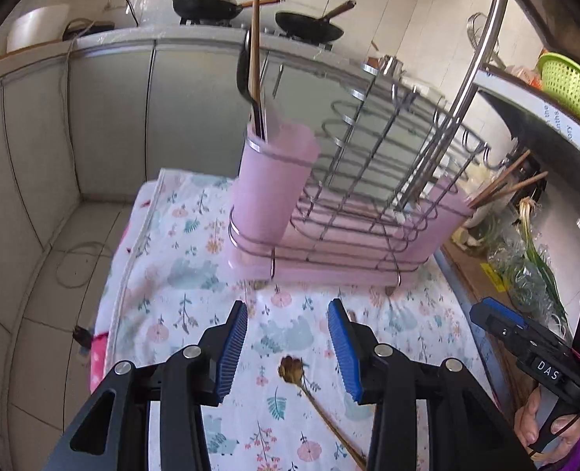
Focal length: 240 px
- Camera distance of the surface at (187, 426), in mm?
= 41
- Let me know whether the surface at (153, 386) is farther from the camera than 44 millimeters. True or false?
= true
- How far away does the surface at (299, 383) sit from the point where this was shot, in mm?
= 200
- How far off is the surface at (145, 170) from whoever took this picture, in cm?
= 83.3
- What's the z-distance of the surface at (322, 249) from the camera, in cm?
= 28.0
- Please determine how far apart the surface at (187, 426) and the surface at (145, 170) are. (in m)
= 1.019
